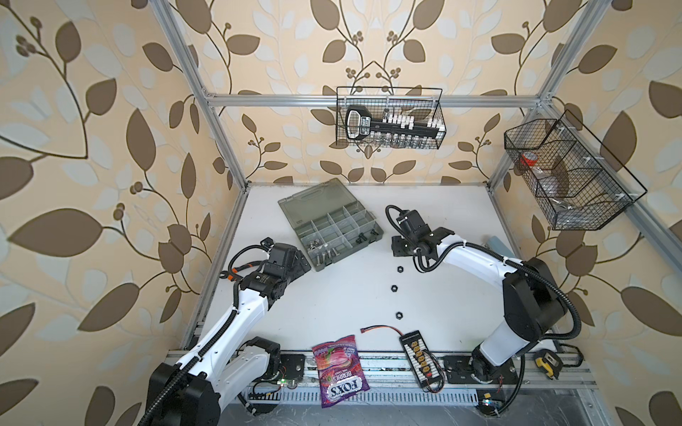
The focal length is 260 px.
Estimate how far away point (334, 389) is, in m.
0.702
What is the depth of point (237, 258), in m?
0.754
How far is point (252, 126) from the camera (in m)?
1.032
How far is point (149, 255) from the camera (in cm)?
71.5
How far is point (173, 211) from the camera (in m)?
0.803
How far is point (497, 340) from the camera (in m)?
0.587
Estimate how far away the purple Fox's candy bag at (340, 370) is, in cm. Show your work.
True size: about 12.2 cm
Opposite edges: (319, 375), (362, 364)
Size in pixels = sqrt((362 - 319)^2 + (375 - 364)^2) = 44 px
Distance = focal length * true size / size in pixels = 260 * 12.2 / 44 = 72.1 cm
